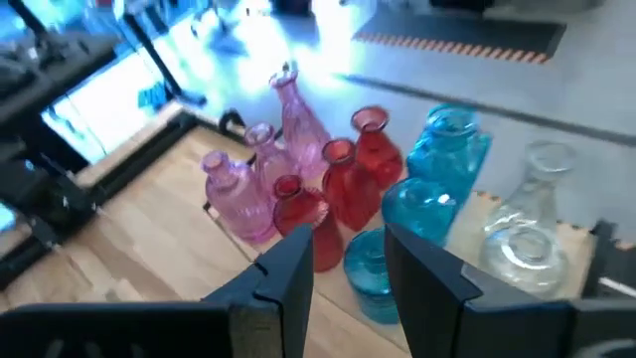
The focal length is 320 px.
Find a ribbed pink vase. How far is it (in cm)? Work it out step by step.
Pixel: (241, 202)
Edges: (218, 210), (259, 182)
Size in the image = sqrt((259 - 218)^2 + (210 - 182)^2) = 50 px
Real size: about 5.5 cm
Depth = focal length * real size / size in the image = 320 * 5.5 / 50 = 35.2 cm
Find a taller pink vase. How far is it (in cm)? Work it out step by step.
Pixel: (305, 135)
Edges: (283, 130), (314, 115)
Size in the image = sqrt((314 - 283)^2 + (130 - 115)^2) = 34 px
Real size: about 4.6 cm
Depth = focal length * real size / size in the image = 320 * 4.6 / 34 = 43.3 cm
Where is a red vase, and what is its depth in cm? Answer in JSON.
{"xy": [350, 185], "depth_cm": 34.5}
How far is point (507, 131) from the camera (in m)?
1.712
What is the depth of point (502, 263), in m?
0.309
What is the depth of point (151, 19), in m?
3.297
